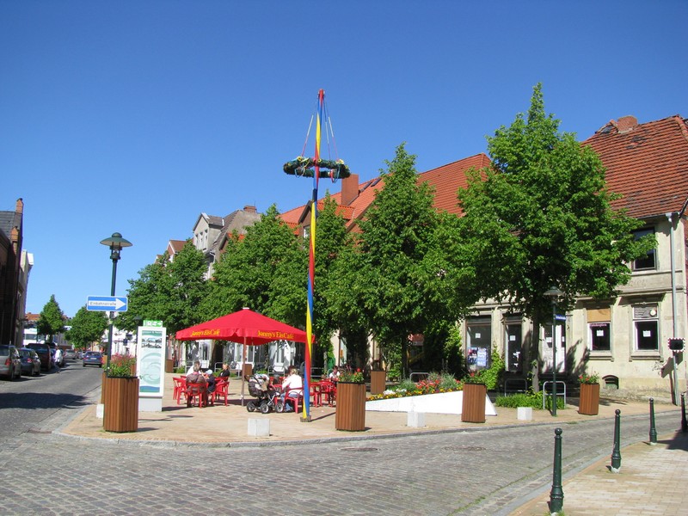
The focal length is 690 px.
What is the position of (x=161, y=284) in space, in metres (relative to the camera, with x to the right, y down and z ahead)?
(-13.93, 2.00, 52.28)

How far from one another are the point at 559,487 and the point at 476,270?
48.1 feet

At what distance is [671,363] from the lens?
85.0 ft

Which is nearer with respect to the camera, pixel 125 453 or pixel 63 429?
pixel 125 453

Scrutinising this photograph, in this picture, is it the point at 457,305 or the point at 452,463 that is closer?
the point at 452,463

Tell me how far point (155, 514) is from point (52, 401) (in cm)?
1708

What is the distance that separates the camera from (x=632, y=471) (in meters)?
10.6

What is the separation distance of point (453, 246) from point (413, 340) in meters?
14.6

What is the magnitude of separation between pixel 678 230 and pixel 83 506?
24781 mm

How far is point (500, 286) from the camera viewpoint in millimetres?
22406

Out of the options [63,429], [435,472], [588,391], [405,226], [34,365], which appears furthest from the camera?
[34,365]

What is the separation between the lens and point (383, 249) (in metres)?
26.3

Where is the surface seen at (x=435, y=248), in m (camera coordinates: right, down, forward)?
(3.48, -0.34, 26.05)

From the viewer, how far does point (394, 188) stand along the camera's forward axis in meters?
26.8

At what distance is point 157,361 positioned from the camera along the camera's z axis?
18.6 m

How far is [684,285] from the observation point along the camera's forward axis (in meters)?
26.0

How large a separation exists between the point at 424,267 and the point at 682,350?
10.0m

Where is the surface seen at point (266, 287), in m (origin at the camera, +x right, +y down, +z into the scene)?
(-4.15, 1.58, 36.59)

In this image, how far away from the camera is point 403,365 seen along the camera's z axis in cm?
2714

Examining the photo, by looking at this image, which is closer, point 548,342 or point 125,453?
point 125,453

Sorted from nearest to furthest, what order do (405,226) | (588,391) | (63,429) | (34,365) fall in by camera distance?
(63,429), (588,391), (405,226), (34,365)

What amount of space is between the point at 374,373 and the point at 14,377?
60.4ft

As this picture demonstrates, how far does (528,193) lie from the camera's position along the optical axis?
21766 mm
